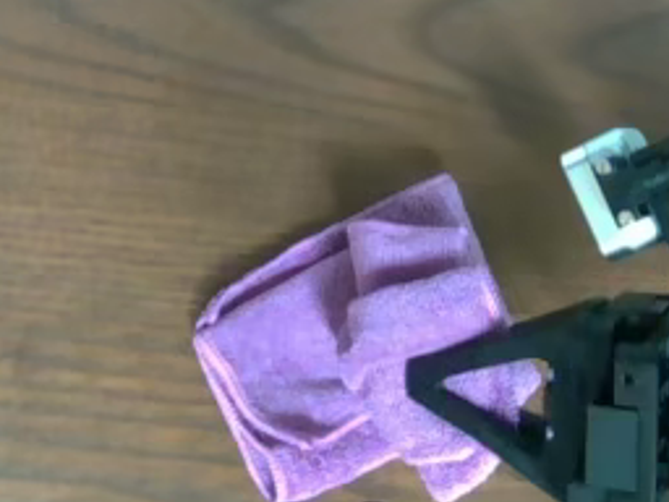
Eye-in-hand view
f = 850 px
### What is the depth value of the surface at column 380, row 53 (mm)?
roughly 460 millimeters

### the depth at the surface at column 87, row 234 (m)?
roughly 0.390 meters

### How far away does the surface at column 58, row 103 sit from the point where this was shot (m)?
roughly 0.397 meters

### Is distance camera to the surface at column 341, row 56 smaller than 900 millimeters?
yes

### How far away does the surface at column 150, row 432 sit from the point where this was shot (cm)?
roughly 38.3 centimeters

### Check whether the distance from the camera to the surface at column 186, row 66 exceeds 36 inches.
no

